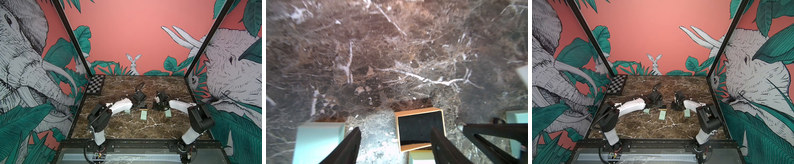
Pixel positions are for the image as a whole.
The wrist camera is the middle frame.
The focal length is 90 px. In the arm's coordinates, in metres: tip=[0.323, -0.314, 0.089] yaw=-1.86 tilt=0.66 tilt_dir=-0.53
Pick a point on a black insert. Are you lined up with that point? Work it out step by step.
Black insert: pixel (416, 127)
Spot straight below the gripper: (387, 117)
Offset right in the image ≈ 0.045 m
Offset up in the image ≈ -0.015 m
Image right, in the arm's axes = (cos(yaw), sin(yaw)) = (cos(-1.86), sin(-1.86)) = (-0.285, -0.958)
Image up, in the arm's axes = (-sin(yaw), cos(yaw)) = (0.958, -0.285)
Move = offset right · image right + offset up · image up = 0.045 · (-0.285, -0.958) + (-0.015) · (0.958, -0.285) = (-0.027, -0.039) m
New position = tip + move = (0.323, -0.314) + (-0.027, -0.039) = (0.296, -0.353) m
Length of the move = √((-0.027)² + (-0.039)²) = 0.047 m
Lined up (within 0.02 m)? 0.047 ≥ 0.02, so no
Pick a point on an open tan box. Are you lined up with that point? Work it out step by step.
Open tan box: pixel (416, 112)
Spot straight below the gripper: (387, 117)
Offset right in the image ≈ 0.045 m
Offset up in the image ≈ 0.009 m
Image right, in the arm's axes = (cos(yaw), sin(yaw)) = (cos(-1.86), sin(-1.86)) = (-0.285, -0.958)
Image up, in the arm's axes = (-sin(yaw), cos(yaw)) = (0.958, -0.285)
Move = offset right · image right + offset up · image up = 0.045 · (-0.285, -0.958) + 0.009 · (0.958, -0.285) = (-0.004, -0.046) m
New position = tip + move = (0.323, -0.314) + (-0.004, -0.046) = (0.319, -0.360) m
Length of the move = √((-0.004)² + (-0.046)²) = 0.046 m
Lined up (within 0.02 m)? 0.046 ≥ 0.02, so no
